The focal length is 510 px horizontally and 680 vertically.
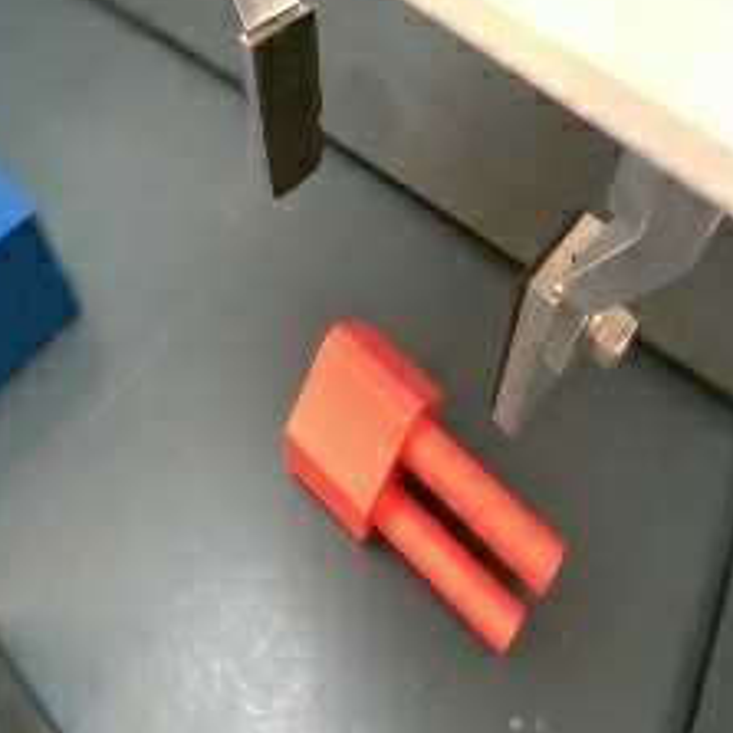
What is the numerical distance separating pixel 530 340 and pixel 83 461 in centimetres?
19.8

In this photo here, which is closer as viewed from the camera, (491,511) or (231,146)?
(491,511)

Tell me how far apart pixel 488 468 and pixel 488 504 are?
0.173 ft

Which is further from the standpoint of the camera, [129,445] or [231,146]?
[231,146]

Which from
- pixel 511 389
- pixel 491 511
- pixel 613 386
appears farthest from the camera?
pixel 613 386

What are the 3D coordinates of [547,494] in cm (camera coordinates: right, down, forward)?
(7.9, 4.2, 22.2)

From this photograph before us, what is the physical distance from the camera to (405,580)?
0.669 ft

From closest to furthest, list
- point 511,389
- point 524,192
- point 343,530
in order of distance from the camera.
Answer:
point 511,389
point 343,530
point 524,192

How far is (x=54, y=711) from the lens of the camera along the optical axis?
0.181 m

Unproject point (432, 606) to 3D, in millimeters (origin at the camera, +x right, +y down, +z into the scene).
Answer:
(26, 70, 200)

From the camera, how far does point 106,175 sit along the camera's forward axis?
1.020ft

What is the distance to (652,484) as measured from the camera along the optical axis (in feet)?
0.737

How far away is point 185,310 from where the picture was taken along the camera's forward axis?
265 mm

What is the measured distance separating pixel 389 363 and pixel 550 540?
0.242 feet

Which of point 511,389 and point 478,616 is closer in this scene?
point 511,389

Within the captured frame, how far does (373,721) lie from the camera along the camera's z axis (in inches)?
7.13

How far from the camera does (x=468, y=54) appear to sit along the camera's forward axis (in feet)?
0.901

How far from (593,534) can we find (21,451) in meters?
0.250

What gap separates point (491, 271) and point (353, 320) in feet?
0.263

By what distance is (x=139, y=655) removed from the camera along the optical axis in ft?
0.621

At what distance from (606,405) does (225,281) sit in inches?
7.81

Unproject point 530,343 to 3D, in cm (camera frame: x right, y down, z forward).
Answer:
(3.7, -0.4, 11.6)

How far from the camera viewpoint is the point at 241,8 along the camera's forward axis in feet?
0.413
